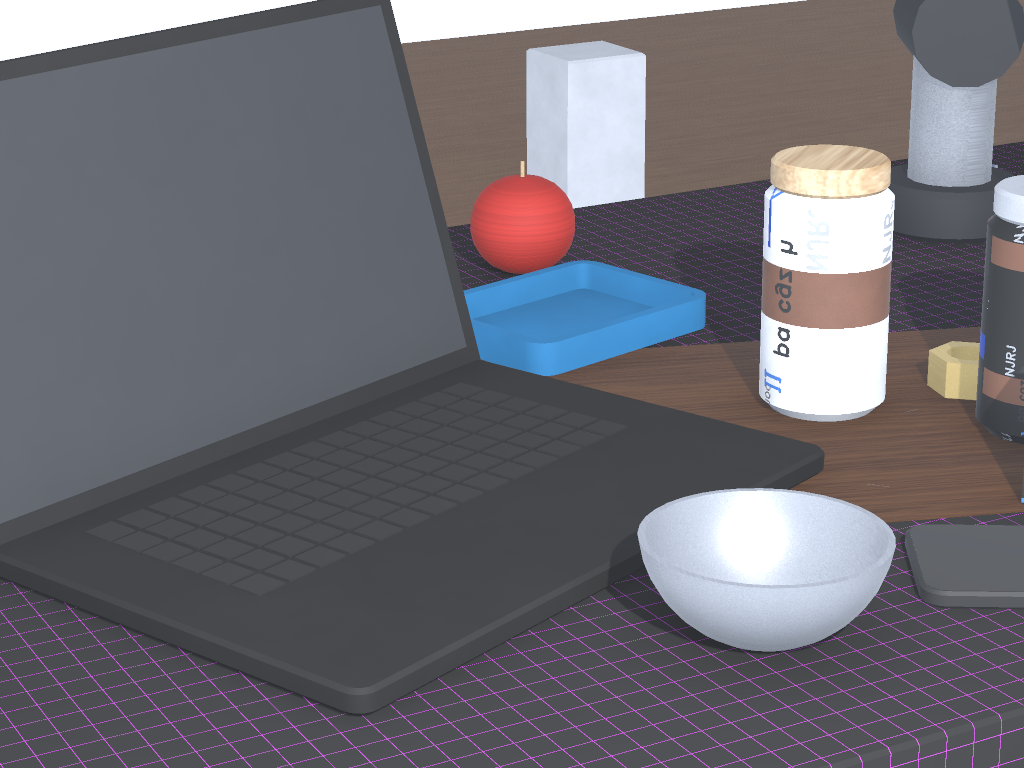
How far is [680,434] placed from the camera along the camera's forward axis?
1.140 meters

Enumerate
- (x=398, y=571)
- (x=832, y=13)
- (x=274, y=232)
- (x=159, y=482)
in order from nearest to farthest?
(x=398, y=571), (x=159, y=482), (x=274, y=232), (x=832, y=13)

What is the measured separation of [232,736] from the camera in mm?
866

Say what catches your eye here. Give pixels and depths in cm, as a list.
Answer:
- jar [826,282]: 116.1 cm
- bowl [765,555]: 98.7 cm

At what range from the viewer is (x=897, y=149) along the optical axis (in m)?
4.889

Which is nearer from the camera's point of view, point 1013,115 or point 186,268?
point 186,268

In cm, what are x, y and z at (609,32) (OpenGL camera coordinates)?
(26.9, 97.1, -624.8)

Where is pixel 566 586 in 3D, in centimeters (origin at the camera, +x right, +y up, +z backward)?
(2.3, -8.7, -96.7)

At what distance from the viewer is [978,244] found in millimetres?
1519

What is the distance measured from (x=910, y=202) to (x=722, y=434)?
1.444 feet

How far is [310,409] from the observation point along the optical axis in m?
1.159

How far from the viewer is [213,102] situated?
1.130 meters

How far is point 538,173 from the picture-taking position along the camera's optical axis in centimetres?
347.7

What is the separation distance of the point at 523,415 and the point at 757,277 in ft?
1.090

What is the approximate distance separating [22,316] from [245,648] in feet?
0.712

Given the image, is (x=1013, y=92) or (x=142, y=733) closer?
(x=142, y=733)

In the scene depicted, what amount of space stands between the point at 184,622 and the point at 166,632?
0.010 meters

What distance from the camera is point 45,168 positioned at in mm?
1050
